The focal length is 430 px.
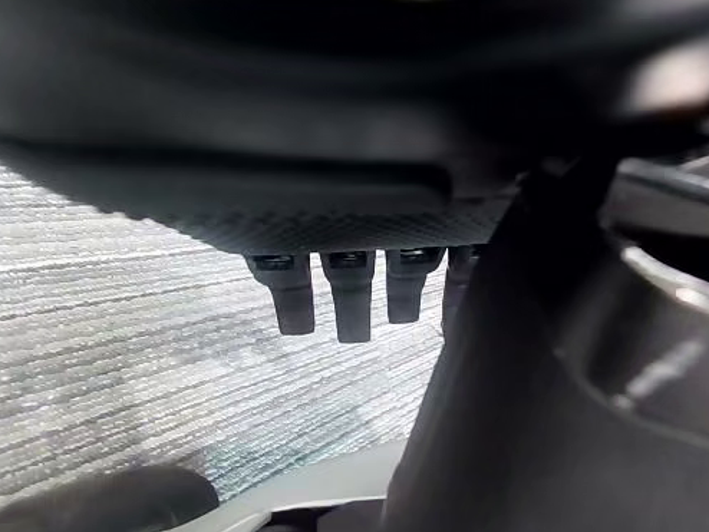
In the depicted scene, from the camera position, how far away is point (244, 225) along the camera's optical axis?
0.078m

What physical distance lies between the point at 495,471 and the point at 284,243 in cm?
5.6

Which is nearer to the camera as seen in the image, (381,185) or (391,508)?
(381,185)

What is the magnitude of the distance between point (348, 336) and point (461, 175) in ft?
0.395

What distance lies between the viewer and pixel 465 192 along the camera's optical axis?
0.062m

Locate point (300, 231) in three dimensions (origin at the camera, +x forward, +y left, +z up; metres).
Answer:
(0.081, 0.010, 0.006)

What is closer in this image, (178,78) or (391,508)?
(178,78)

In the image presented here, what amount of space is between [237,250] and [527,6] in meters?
0.069

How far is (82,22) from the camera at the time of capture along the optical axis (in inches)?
1.74

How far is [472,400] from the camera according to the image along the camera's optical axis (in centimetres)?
6.2

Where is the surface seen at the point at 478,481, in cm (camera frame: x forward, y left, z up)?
(6.1, -1.8, -3.1)

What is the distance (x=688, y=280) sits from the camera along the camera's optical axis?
0.046 meters

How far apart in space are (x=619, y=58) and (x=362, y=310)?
115 mm

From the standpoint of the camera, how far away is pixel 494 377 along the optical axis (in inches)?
2.33

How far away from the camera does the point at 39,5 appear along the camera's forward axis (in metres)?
0.043

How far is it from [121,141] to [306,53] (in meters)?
0.026

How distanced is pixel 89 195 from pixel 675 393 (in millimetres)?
80

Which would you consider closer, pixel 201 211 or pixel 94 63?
pixel 94 63

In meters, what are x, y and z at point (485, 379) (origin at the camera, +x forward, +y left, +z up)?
(0.060, -0.019, -0.016)

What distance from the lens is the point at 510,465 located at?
0.057 metres

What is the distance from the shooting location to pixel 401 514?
3.02 inches
